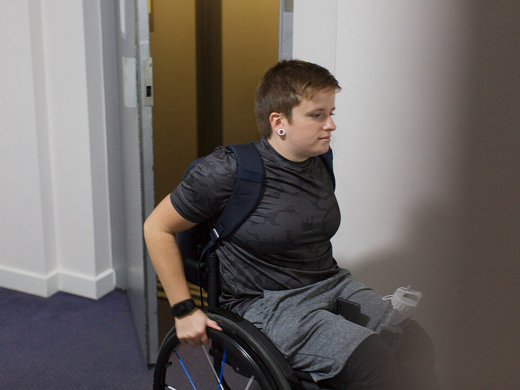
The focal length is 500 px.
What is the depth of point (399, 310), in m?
1.211
